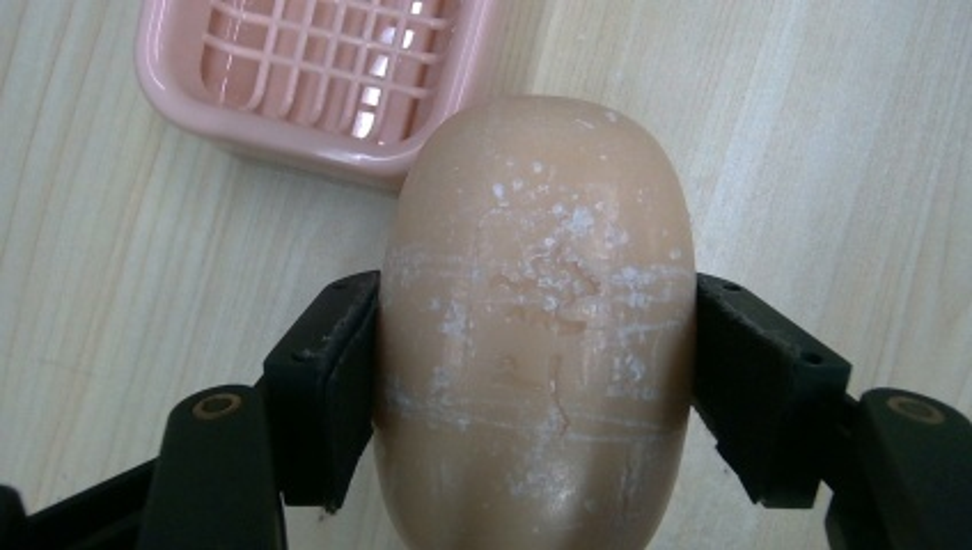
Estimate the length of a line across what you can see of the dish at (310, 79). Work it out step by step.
True size ~ 7.6 cm
Opposite edges: (147, 91), (459, 91)
Size in the image = 459 - 147 = 312 px
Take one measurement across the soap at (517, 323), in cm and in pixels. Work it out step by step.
True size ~ 5.1 cm
Opposite edges: (382, 319), (693, 330)
Size in the image = sqrt((693 - 382)**2 + (330 - 319)**2) = 311 px
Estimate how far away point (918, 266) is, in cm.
14.8
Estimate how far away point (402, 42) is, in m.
0.14
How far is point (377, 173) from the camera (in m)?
0.12
